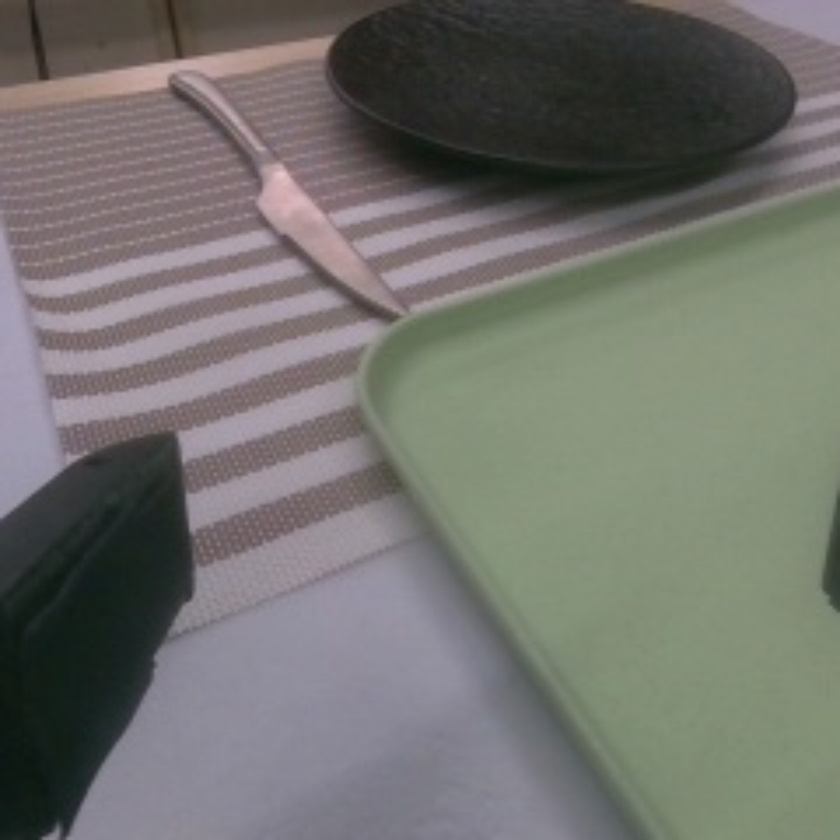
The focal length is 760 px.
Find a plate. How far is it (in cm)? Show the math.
Location: (565, 85)
Edges: (334, 87), (792, 87)
Size in the image = 792 - 334 = 458 px
True size ≈ 19.6 cm
Depth = focal length · true size / size in the image = 760 · 19.6 / 458 = 32.5 cm
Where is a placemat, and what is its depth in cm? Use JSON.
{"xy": [201, 337], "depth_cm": 22.7}
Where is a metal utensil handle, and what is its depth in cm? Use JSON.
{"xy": [194, 85], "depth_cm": 36.1}
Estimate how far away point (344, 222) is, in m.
0.280
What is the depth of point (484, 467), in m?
0.190
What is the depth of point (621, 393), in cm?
21.2
